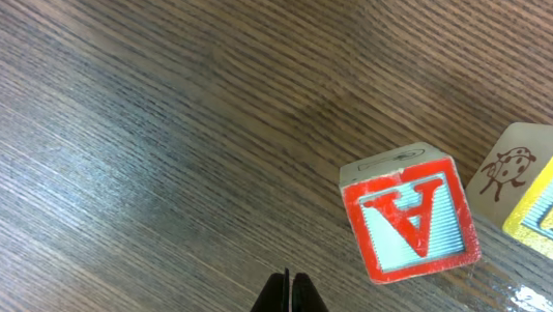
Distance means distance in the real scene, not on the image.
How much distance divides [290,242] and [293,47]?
6.9 centimetres

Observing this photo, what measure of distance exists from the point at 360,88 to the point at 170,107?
0.069m

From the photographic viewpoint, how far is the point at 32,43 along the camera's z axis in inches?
5.22

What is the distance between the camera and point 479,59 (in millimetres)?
102

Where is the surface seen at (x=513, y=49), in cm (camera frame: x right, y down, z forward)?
(7.3, -3.3, 10.0)

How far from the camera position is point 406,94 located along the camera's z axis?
10.8cm

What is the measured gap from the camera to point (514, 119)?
0.337 ft

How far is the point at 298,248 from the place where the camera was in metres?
0.124

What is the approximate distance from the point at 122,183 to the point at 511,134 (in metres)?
0.138

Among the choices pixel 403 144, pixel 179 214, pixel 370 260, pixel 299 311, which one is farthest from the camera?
pixel 179 214

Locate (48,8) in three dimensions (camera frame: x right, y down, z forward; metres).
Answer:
(-0.085, -0.055, 0.129)

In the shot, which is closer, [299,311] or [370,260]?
[299,311]

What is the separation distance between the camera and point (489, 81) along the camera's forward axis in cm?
10.3

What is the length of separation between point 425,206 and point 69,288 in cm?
15.1

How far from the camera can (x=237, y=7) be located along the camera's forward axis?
0.115 m

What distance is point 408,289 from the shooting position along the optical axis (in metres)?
0.118

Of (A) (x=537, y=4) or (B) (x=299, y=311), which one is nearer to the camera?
(B) (x=299, y=311)

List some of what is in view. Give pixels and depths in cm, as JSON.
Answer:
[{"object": "cube", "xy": [411, 219], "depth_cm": 8.5}]
